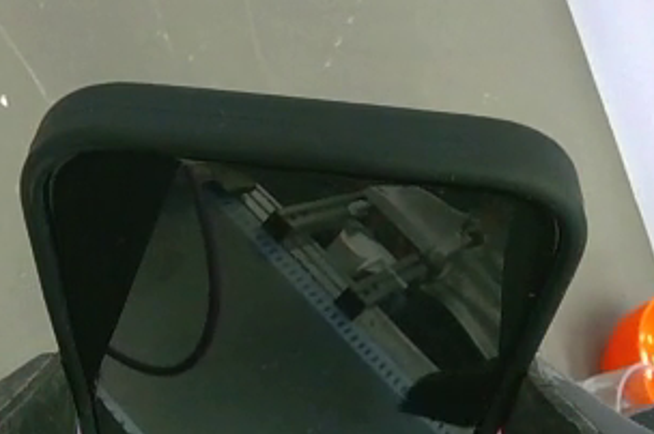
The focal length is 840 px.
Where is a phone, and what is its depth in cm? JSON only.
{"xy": [306, 340], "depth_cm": 13.1}
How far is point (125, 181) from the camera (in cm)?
10.9
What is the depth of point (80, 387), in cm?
14.5
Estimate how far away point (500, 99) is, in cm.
72.8
